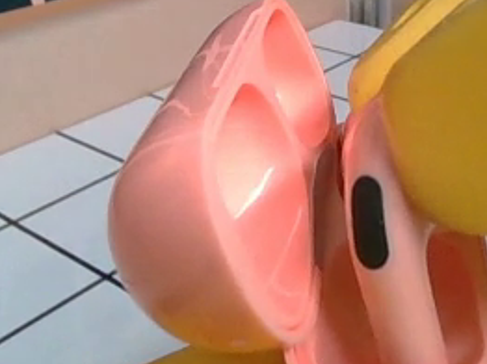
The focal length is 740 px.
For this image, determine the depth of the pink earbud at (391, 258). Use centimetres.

6.6 centimetres.

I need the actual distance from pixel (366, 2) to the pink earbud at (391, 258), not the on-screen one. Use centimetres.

87.7 centimetres.

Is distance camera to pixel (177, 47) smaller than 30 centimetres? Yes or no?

No.

